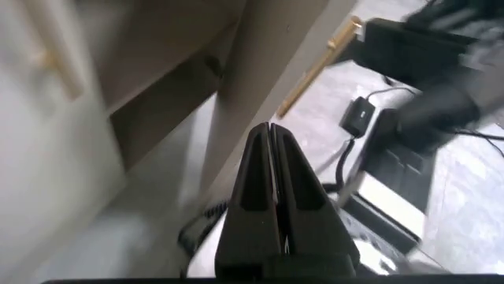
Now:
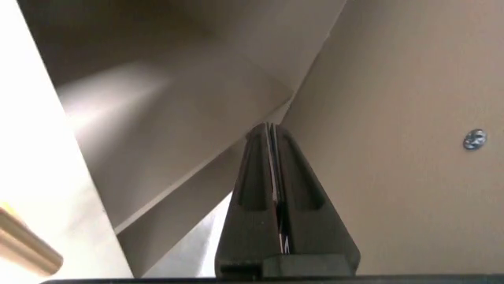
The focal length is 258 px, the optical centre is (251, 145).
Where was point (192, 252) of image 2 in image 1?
[173, 159]
